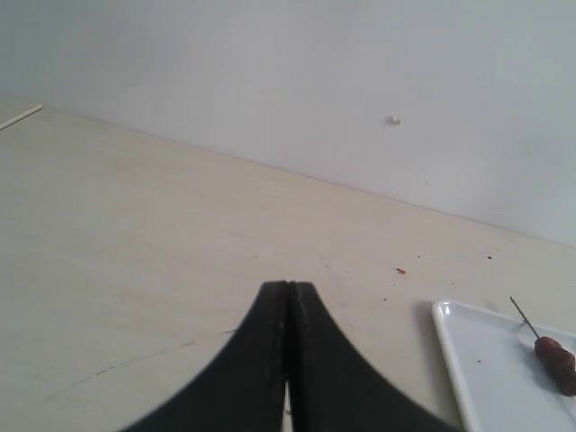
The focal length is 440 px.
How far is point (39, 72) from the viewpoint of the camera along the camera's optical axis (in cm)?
64.1

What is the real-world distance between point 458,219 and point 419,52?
0.907ft

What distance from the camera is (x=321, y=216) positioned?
0.61 m

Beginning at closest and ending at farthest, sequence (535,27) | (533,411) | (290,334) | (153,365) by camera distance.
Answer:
(290,334) < (153,365) < (533,411) < (535,27)

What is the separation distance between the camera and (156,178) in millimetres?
581

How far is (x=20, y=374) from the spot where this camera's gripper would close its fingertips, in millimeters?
277

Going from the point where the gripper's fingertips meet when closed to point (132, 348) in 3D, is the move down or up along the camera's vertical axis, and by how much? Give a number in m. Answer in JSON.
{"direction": "down", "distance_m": 0.087}

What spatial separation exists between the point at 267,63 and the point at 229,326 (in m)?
0.38

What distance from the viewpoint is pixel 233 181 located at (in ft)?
2.08

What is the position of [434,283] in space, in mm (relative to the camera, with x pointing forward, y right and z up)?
(535, 177, -106)

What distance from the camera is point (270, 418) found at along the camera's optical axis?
61 mm

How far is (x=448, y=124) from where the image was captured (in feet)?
2.15

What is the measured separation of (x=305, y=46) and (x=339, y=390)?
22.90 inches

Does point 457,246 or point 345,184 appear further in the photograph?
point 345,184

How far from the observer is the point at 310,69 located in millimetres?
619

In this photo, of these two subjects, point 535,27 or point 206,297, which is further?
point 535,27

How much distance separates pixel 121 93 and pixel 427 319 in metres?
0.51

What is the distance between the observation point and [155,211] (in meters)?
0.52

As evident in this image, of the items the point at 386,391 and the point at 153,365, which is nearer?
the point at 386,391

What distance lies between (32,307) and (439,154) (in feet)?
1.85

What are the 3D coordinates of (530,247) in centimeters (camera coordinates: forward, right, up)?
(69.3, 37.7, -8.0)

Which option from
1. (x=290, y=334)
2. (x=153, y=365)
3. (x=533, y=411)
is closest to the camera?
(x=290, y=334)

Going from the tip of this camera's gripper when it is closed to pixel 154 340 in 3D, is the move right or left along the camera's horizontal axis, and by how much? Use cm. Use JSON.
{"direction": "left", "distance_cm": 10.8}

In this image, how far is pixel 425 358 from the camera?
41.9 cm

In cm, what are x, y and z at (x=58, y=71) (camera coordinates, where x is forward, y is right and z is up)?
(63.8, -32.6, 17.7)

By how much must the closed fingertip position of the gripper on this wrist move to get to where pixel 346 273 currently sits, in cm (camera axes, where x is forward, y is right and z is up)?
(38.8, 6.6, -5.7)

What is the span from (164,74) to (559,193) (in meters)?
0.63
